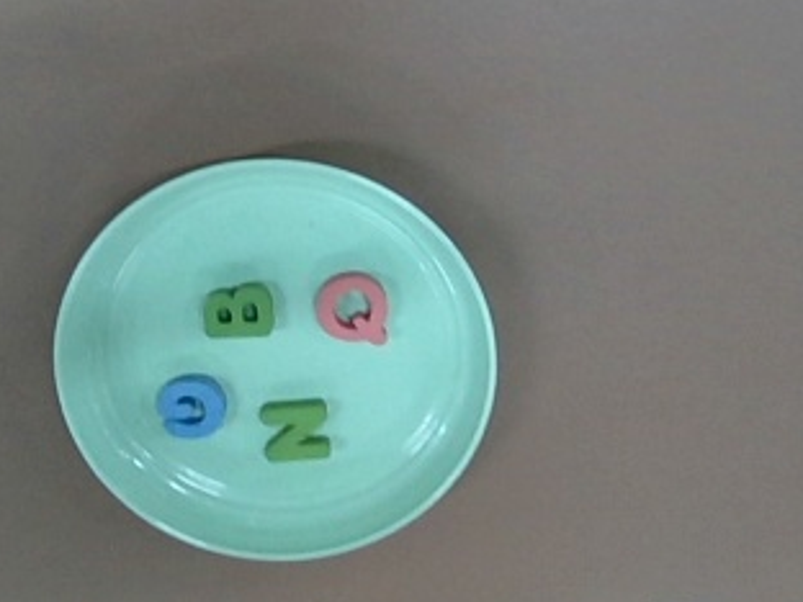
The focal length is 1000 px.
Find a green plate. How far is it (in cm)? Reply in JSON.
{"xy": [276, 346], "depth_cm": 46.8}
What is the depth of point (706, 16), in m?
0.43
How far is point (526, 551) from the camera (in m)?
0.52
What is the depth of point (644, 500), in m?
0.51
